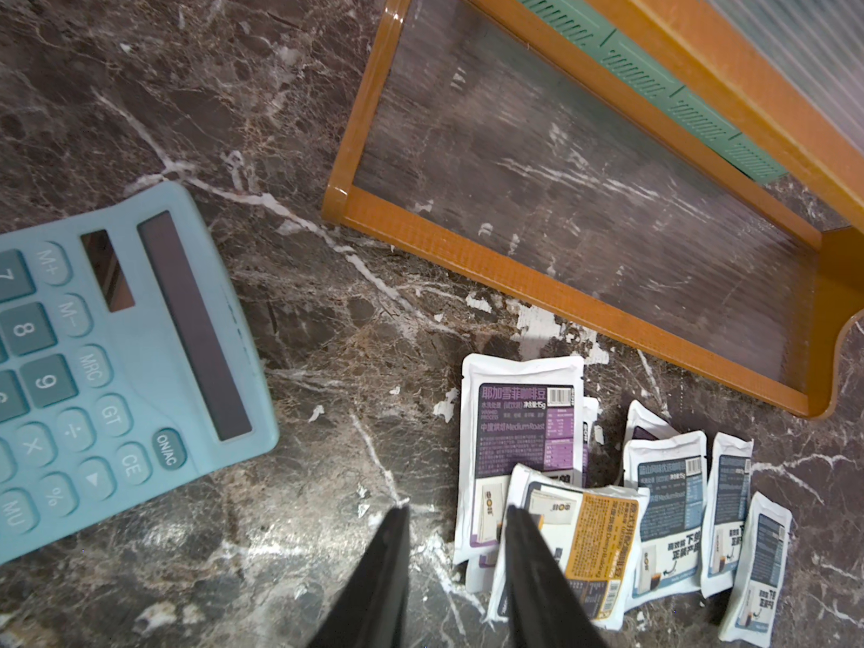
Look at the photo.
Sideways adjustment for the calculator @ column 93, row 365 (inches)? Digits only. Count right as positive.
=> -6.0
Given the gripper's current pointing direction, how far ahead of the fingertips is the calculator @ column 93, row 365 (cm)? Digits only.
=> 6.6
